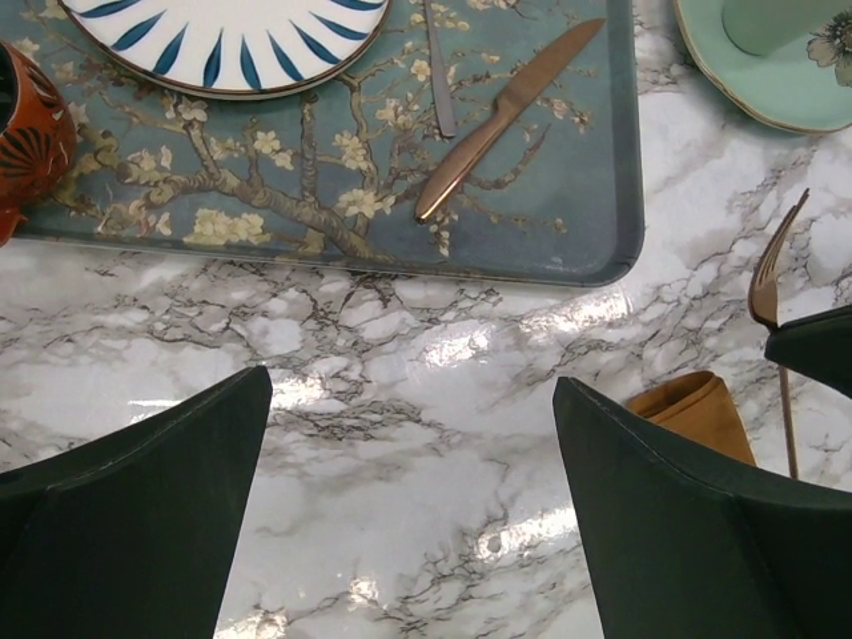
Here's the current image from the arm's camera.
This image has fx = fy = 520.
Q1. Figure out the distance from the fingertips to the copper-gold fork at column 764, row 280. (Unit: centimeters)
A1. Something like 17.5 centimeters.

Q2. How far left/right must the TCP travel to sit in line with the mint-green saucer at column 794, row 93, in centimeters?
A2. Probably 29.3 centimeters right.

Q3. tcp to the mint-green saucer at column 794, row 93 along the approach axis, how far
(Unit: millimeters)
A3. 319 millimeters along the approach axis.

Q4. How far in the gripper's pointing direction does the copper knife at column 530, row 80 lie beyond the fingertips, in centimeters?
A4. Close to 27.7 centimeters.

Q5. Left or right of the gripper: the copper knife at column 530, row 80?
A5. Hmm, right.

